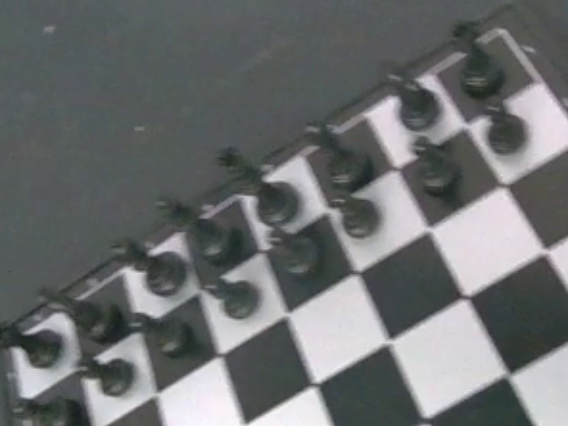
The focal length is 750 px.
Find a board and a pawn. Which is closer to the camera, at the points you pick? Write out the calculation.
Board: at (534, 350), depth ~ 24.8 cm
Pawn: at (116, 377), depth ~ 30.0 cm
Comparison: 24.8 < 30.0
Closer: board
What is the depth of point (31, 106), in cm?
42.4
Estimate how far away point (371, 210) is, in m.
0.285
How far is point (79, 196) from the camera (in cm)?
38.0
